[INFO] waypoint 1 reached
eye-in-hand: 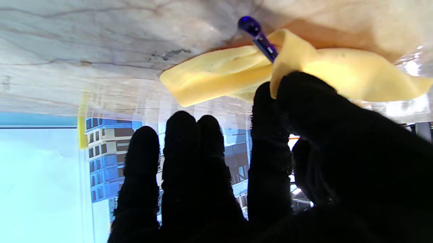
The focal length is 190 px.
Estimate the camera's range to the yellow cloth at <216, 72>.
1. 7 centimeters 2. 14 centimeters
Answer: 2. 14 centimeters
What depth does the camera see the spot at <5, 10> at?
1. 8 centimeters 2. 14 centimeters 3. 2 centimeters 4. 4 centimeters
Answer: 1. 8 centimeters
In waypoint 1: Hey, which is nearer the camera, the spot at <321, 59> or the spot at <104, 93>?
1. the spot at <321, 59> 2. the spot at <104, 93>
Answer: 1. the spot at <321, 59>
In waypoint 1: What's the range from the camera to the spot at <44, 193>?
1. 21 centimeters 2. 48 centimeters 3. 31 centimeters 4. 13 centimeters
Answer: 3. 31 centimeters
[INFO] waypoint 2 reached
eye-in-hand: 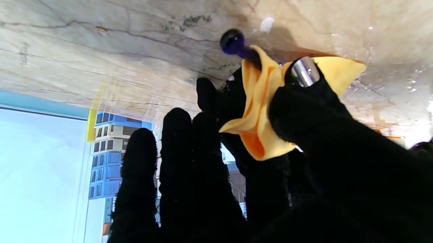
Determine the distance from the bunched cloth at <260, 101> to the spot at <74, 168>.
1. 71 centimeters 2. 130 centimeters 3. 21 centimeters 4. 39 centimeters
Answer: 4. 39 centimeters
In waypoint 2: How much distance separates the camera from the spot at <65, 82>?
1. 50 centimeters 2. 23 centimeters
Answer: 2. 23 centimeters
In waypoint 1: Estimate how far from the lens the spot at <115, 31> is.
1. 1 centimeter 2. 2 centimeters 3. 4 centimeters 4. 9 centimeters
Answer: 4. 9 centimeters
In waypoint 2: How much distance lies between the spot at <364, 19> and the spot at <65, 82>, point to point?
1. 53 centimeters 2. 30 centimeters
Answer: 2. 30 centimeters
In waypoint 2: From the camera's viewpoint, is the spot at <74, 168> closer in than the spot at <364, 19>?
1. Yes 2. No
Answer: 2. No
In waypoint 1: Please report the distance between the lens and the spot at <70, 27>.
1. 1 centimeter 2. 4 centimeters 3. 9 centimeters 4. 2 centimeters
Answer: 3. 9 centimeters
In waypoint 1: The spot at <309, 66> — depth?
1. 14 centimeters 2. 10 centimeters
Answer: 2. 10 centimeters
